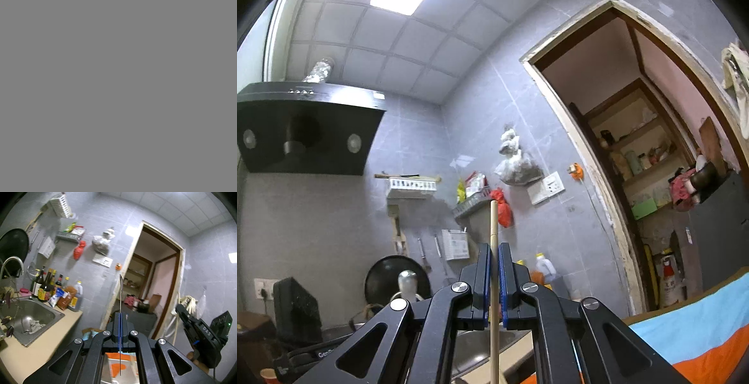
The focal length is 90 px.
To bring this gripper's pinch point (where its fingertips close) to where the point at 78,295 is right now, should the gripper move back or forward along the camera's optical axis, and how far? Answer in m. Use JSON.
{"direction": "forward", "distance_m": 0.559}

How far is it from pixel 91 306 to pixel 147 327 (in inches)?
39.15

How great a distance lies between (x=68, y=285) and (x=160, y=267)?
1.867 metres

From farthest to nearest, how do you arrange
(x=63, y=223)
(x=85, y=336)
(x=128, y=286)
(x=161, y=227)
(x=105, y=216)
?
(x=128, y=286), (x=161, y=227), (x=105, y=216), (x=63, y=223), (x=85, y=336)

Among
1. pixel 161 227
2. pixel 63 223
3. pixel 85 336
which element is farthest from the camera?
pixel 161 227

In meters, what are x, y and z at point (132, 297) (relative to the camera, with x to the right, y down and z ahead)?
(0.298, 0.116, 2.014)

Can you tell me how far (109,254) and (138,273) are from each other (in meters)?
1.539

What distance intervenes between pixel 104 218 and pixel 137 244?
1.468 m

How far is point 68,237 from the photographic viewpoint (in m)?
0.622

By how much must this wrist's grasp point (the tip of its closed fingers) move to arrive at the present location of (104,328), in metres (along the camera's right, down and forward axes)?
(-0.147, 0.329, 0.708)

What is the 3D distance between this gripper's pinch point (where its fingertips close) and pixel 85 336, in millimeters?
378

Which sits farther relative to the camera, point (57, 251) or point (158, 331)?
point (158, 331)

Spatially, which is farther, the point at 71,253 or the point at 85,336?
the point at 71,253

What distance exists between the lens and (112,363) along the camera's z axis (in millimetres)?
168

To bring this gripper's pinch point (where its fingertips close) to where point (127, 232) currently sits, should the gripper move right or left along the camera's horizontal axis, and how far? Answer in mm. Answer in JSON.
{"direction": "right", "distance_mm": 92}

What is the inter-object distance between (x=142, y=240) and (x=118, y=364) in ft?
7.237

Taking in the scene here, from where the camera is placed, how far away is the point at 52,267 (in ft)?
2.309

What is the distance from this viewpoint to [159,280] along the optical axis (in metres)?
1.745

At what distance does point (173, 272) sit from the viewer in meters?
1.110

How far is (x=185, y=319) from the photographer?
14.9cm

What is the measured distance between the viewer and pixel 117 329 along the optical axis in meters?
0.084

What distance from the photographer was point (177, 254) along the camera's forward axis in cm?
111.1

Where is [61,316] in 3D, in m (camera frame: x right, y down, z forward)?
(-0.372, 0.160, 0.490)

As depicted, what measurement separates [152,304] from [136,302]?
11.71 inches

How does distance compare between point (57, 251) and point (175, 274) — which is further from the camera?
point (175, 274)

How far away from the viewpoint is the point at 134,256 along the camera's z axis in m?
2.161

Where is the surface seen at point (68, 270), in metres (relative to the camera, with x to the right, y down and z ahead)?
(-0.469, -0.198, 0.743)
